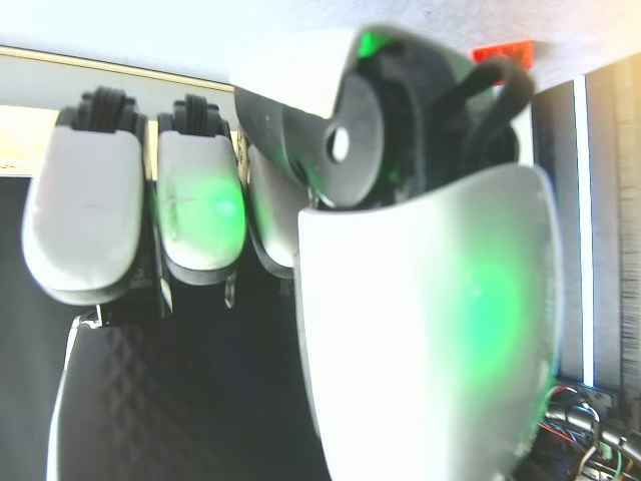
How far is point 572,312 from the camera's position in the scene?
437 millimetres

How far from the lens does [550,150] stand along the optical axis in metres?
0.45
